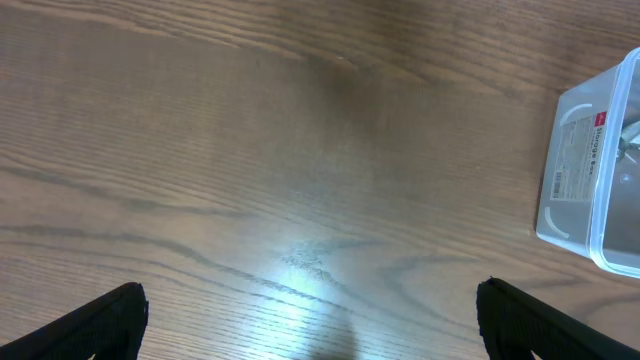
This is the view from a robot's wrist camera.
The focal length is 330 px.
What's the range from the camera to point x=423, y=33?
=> 0.360 metres
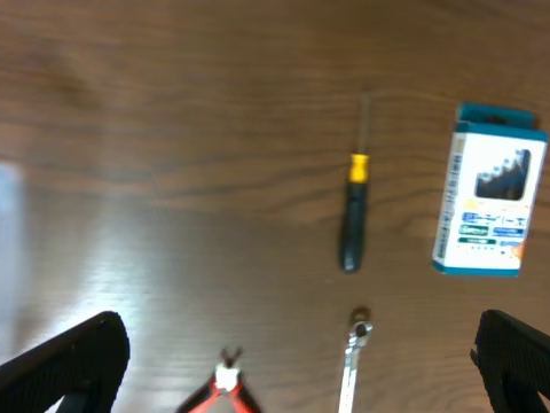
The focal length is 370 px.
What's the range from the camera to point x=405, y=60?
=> 0.300 metres
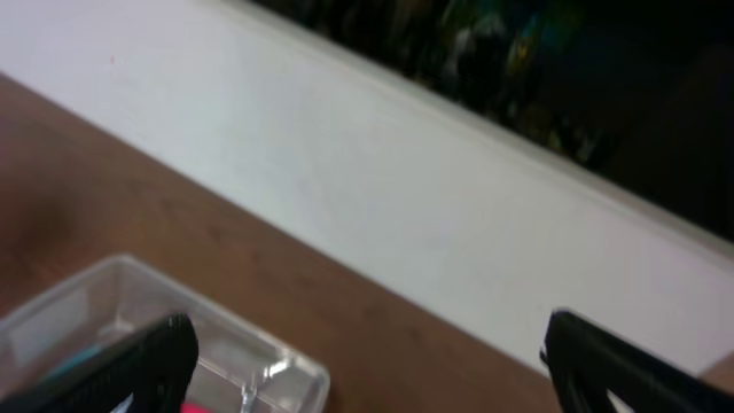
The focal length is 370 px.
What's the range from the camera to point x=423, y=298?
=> 0.756 metres
